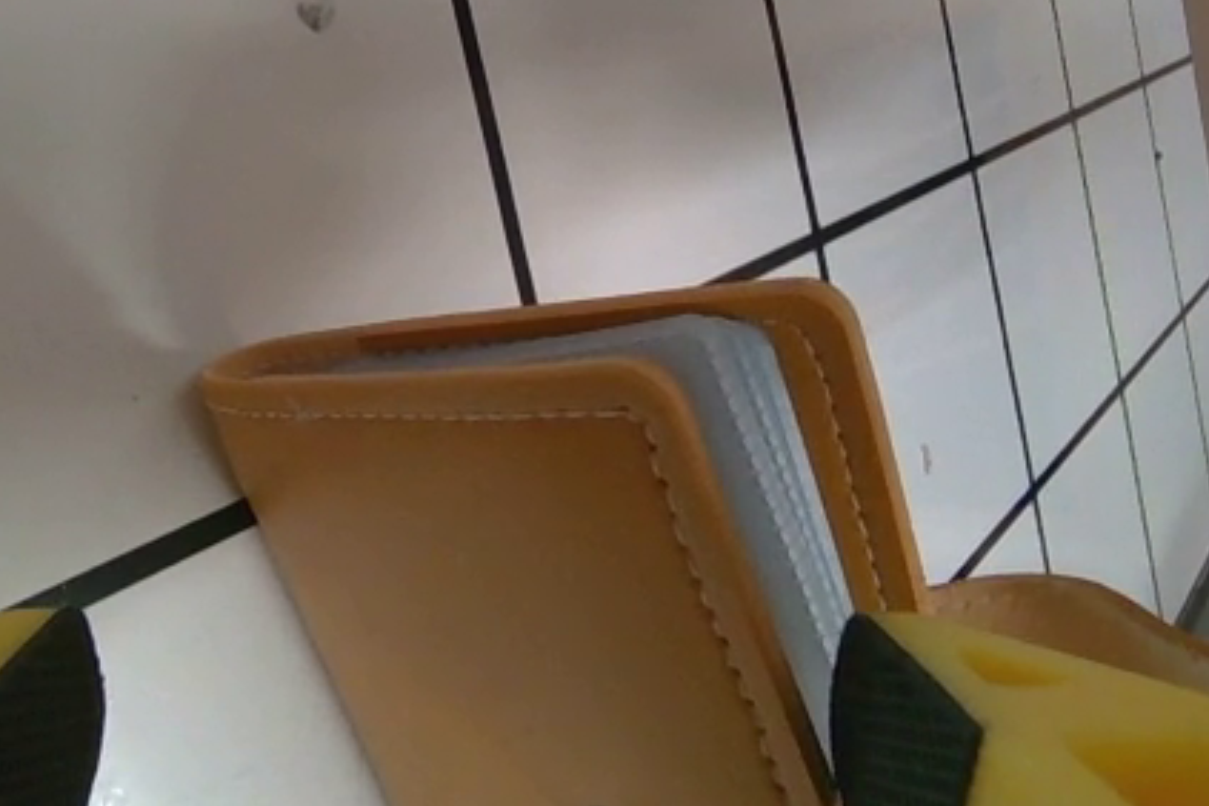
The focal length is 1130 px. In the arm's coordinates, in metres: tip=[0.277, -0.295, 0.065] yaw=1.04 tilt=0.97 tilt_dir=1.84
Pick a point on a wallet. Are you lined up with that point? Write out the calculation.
Wallet: at (578, 538)
Spot straight below the gripper: (120, 600)
Offset right in the image ≈ 0.008 m
Offset up in the image ≈ 0.010 m
Image right, in the arm's axes = (cos(yaw), sin(yaw)) = (cos(1.04), sin(1.04)) = (0.506, 0.862)
Image up, in the arm's axes = (-sin(yaw), cos(yaw)) = (-0.862, 0.506)
Move = offset right * image right + offset up * image up = 0.008 * (0.506, 0.862) + 0.010 * (-0.862, 0.506) = (-0.005, 0.012) m
New position = tip + move = (0.277, -0.295) + (-0.005, 0.012) = (0.272, -0.283) m
Length of the move = sqrt((-0.005)^2 + 0.012^2) = 0.013 m
Lined up (within 0.02 m)? 0.013 < 0.02, so yes
